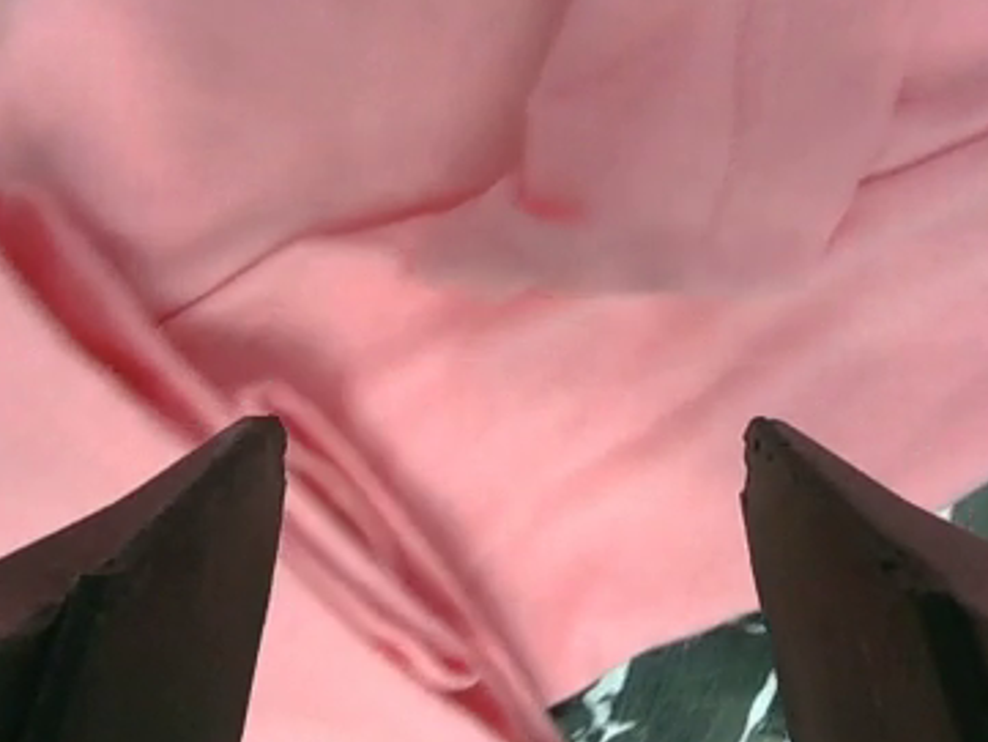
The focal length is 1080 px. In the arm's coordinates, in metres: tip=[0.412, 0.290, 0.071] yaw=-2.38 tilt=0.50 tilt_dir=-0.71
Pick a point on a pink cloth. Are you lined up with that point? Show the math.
Pink cloth: at (559, 61)
Where the gripper would land: (523, 326)
Error right in the image ≈ 0.006 m
Error up in the image ≈ 0.045 m
Image right, in the arm's axes = (cos(yaw), sin(yaw)) = (cos(-2.38), sin(-2.38)) = (-0.724, -0.690)
Image up, in the arm's axes = (-sin(yaw), cos(yaw)) = (0.690, -0.724)
Move = error right × image right + error up × image up = 0.006 × (-0.724, -0.690) + 0.045 × (0.690, -0.724) = (0.027, -0.037) m
Goal = tip + move = (0.412, 0.290) + (0.027, -0.037) = (0.439, 0.253) m
Length of the move = √(0.027² + (-0.037)²) = 0.046 m
Lined up (within 0.02 m)? 0.046 ≥ 0.02, so no
